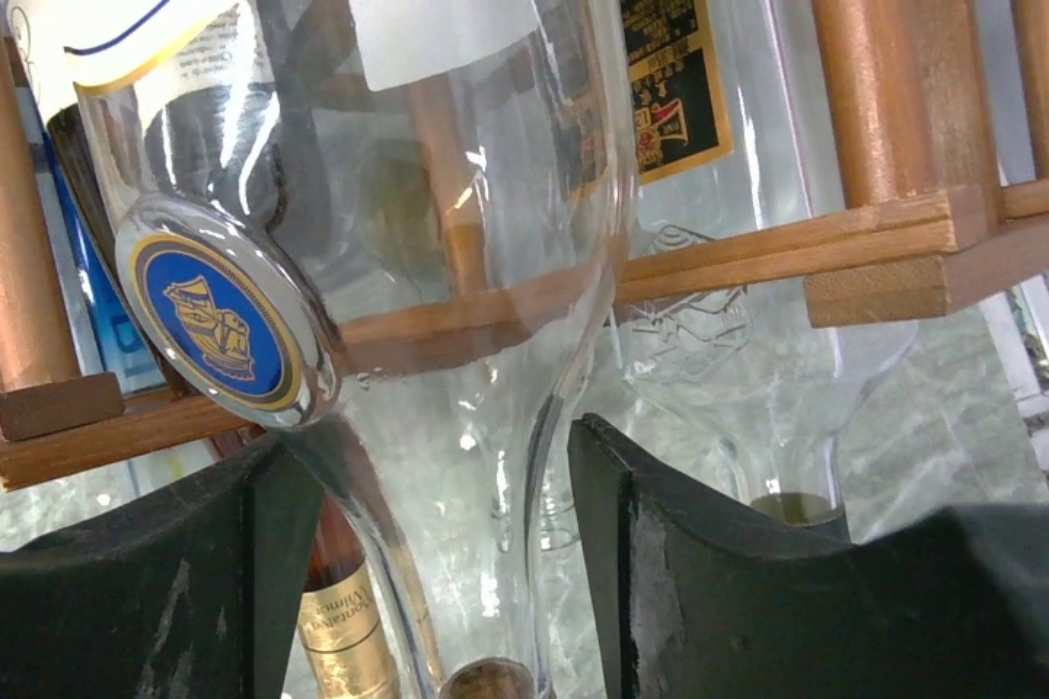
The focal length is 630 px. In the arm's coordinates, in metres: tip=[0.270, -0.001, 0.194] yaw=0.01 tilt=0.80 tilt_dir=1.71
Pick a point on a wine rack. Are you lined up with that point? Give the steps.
Wine rack: at (940, 236)
Going straight down, the gripper lands at: (448, 425)
Gap right in the picture ≈ 0.078 m
Gap up in the picture ≈ 0.039 m
Picture right, in the arm's axes = (cos(yaw), sin(yaw)) = (cos(0.01), sin(0.01)) = (1.000, 0.010)
Picture up, in the arm's axes = (-sin(yaw), cos(yaw)) = (-0.010, 1.000)
Move = gap right × picture right + gap up × picture up = 0.078 × (1.000, 0.010) + 0.039 × (-0.010, 1.000) = (0.078, 0.040) m
Target = tip + move = (0.270, -0.001) + (0.078, 0.040) = (0.348, 0.039) m
Length of the move = √(0.078² + 0.040²) = 0.088 m
Lined up (within 0.02 m)? 0.088 ≥ 0.02, so no
